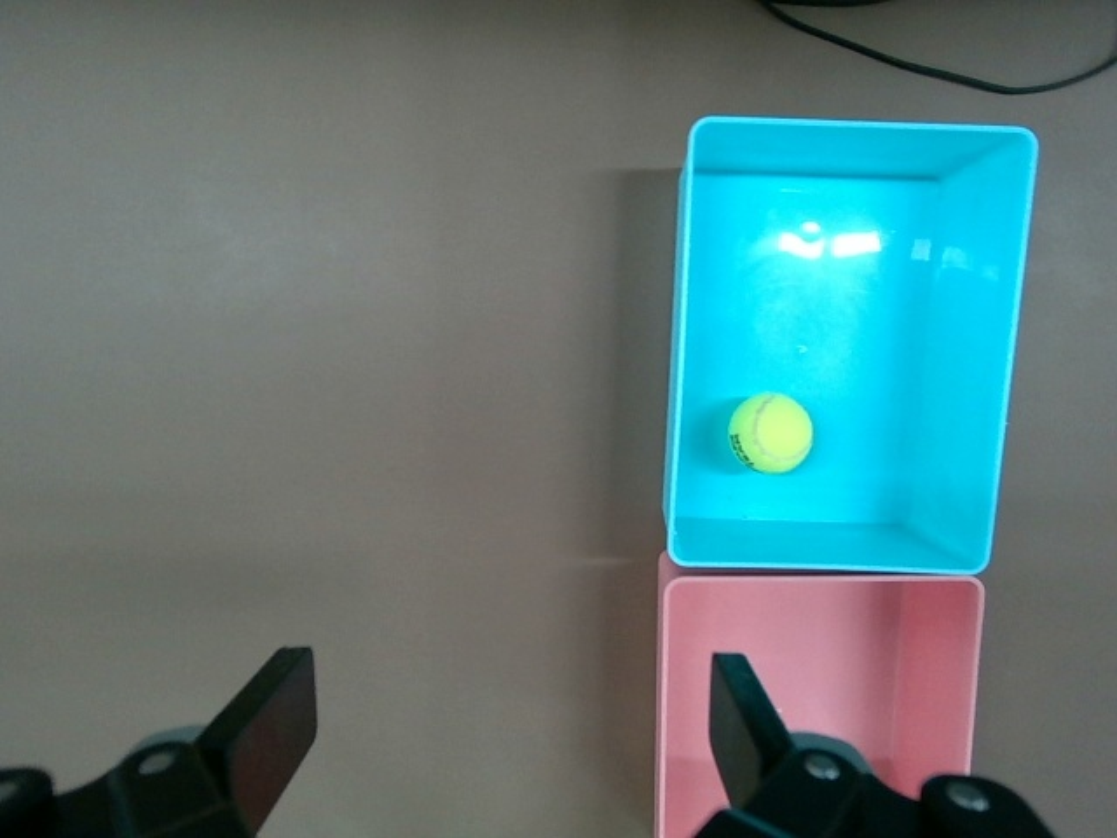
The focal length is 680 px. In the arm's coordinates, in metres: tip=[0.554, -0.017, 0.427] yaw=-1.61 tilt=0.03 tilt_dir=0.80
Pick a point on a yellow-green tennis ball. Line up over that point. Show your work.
Yellow-green tennis ball: at (770, 426)
Going straight down, the gripper lands at: (557, 443)
Error right in the picture ≈ 0.167 m
Error up in the picture ≈ 0.020 m
Picture right, in the arm's axes = (cos(yaw), sin(yaw)) = (cos(-1.61), sin(-1.61)) = (-0.039, -0.999)
Picture up, in the arm's axes = (-sin(yaw), cos(yaw)) = (0.999, -0.039)
Move = error right × picture right + error up × picture up = 0.167 × (-0.039, -0.999) + 0.020 × (0.999, -0.039) = (0.013, -0.168) m
Goal = tip + move = (0.554, -0.017) + (0.013, -0.168) = (0.567, -0.185) m
Length of the move = √(0.013² + (-0.168)²) = 0.169 m
Lined up to begin with (within 0.02 m)? 0.169 ≥ 0.02, so no
